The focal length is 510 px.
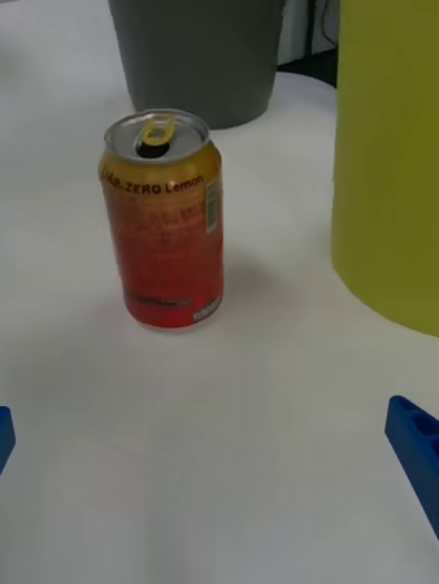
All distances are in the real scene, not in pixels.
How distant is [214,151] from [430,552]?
0.217m

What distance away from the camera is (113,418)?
285mm

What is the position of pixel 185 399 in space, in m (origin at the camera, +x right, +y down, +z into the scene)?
(-0.020, 0.061, 0.295)

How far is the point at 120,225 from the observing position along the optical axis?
27.1 centimetres

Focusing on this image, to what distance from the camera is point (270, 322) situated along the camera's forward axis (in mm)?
337

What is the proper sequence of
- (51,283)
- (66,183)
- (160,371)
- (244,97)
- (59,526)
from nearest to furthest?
(59,526) → (160,371) → (51,283) → (66,183) → (244,97)

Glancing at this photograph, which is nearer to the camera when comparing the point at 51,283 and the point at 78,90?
the point at 51,283

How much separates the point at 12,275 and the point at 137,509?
0.200 m

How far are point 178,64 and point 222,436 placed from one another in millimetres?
359

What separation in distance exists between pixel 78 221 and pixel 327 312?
0.706 ft

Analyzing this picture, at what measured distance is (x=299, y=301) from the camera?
350 mm

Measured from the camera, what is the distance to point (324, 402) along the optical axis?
0.962 ft

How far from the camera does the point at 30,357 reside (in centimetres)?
31.4

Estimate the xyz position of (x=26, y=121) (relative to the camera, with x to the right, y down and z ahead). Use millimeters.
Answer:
(-214, -190, 551)

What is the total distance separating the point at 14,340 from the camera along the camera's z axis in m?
0.323

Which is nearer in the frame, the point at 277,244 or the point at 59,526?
the point at 59,526

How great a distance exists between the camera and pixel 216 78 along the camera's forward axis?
19.19 inches

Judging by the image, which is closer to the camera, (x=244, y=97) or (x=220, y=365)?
(x=220, y=365)

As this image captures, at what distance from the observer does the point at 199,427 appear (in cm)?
28.2

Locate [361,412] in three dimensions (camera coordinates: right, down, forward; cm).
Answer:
(7.9, 6.6, 28.9)

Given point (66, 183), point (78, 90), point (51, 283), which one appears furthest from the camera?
point (78, 90)

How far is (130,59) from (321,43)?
2.511 meters

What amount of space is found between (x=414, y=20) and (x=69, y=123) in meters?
0.420
